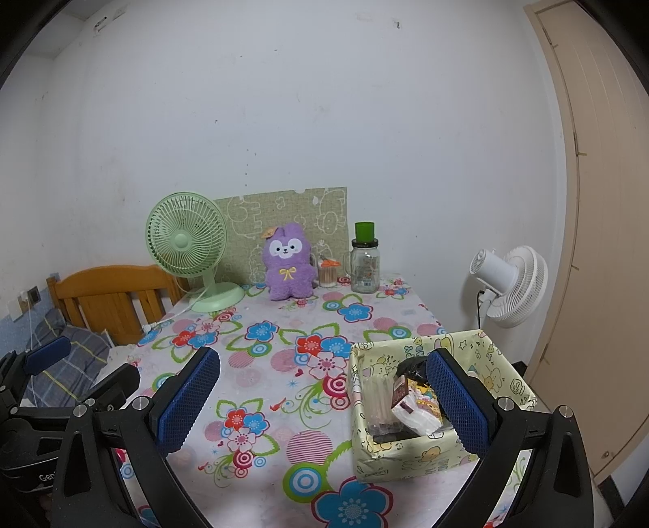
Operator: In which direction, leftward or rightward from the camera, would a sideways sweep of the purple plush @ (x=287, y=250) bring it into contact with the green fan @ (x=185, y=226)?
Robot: leftward
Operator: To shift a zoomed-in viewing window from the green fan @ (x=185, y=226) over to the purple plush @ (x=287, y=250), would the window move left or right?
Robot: right
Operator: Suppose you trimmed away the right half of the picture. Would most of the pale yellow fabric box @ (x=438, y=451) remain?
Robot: no
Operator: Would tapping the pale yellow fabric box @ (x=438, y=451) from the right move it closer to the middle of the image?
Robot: yes
